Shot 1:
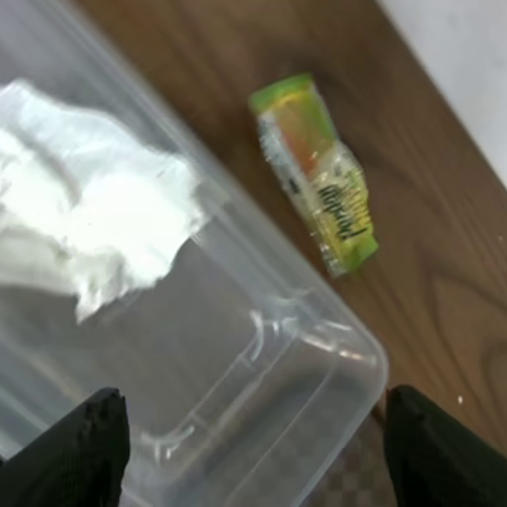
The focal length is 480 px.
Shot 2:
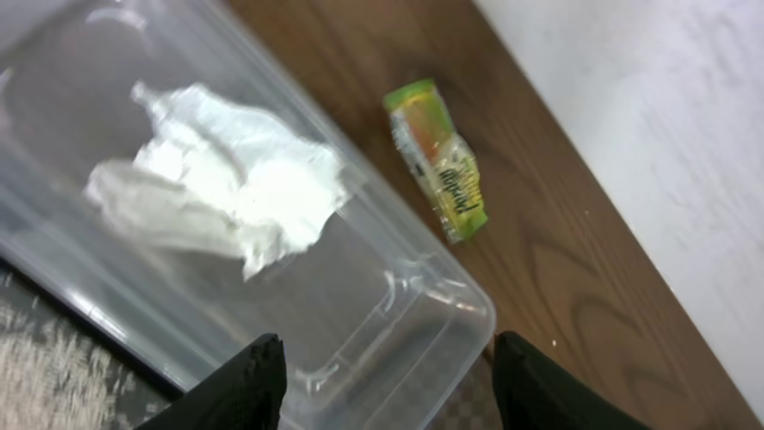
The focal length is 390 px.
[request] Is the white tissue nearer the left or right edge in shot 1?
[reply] left
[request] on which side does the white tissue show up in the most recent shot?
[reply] left
